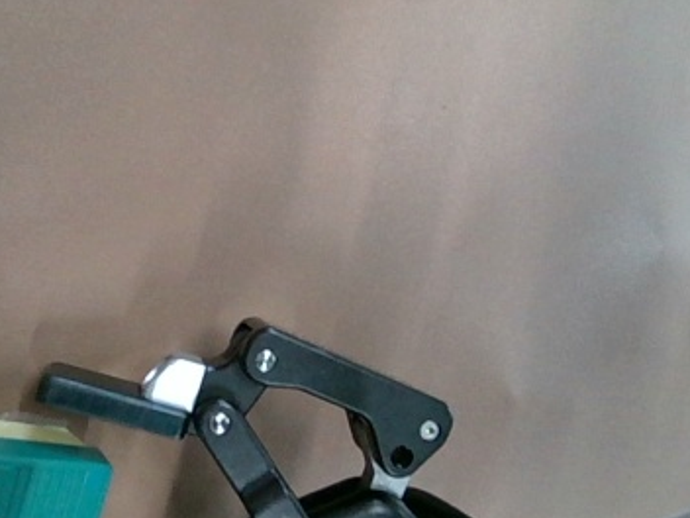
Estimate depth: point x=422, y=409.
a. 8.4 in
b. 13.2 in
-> a. 8.4 in
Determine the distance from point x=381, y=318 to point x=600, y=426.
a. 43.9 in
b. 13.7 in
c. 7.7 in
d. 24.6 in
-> c. 7.7 in
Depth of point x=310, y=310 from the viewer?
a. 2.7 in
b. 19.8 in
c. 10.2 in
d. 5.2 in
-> c. 10.2 in
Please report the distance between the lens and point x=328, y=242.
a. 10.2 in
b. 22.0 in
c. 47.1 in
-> a. 10.2 in
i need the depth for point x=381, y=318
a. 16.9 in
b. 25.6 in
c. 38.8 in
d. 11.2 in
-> d. 11.2 in
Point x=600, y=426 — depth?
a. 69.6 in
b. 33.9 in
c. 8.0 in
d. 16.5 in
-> d. 16.5 in
